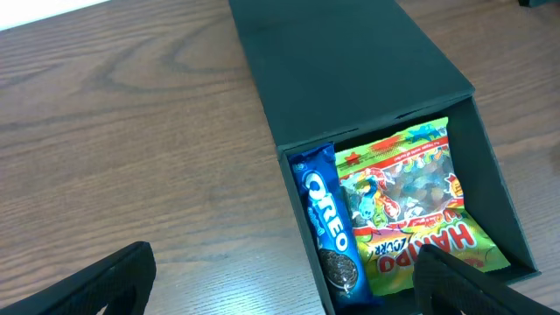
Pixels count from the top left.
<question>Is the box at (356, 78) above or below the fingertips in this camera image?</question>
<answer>Above.</answer>
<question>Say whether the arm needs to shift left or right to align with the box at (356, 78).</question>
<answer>Right.</answer>
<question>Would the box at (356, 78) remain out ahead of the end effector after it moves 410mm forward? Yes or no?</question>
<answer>No.</answer>
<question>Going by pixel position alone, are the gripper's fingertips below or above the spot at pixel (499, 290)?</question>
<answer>Above.</answer>
